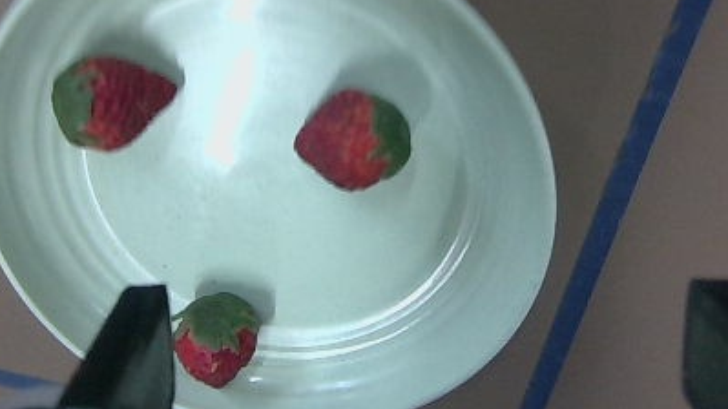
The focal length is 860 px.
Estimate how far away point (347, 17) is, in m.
0.270
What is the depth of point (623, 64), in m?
0.274
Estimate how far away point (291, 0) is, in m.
0.269
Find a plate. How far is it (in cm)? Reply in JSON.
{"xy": [389, 289], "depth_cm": 31.7}
